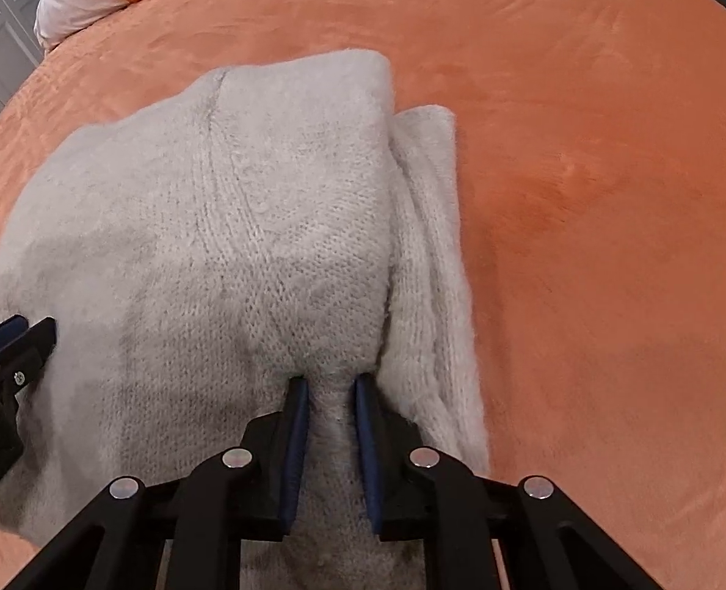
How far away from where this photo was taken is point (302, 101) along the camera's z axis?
13.5cm

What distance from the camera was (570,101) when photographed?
0.20 meters

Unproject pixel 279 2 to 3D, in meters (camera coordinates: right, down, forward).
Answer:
(-0.089, -0.341, 0.332)

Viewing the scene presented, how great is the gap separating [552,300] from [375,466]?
0.11m

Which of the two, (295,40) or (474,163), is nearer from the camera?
(474,163)

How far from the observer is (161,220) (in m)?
0.12

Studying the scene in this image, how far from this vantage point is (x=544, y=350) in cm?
13.5

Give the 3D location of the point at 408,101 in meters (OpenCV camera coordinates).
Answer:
(0.030, -0.118, 0.209)

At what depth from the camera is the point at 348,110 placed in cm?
13.0

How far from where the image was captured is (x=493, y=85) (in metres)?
0.21

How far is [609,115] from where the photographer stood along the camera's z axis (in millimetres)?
187

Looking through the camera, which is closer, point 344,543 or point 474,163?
point 344,543

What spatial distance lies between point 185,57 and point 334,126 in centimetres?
31.0

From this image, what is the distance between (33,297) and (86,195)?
0.06 metres

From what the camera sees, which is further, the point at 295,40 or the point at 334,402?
the point at 295,40

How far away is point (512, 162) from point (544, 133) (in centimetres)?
3.6

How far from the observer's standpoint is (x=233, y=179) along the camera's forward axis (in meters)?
0.12
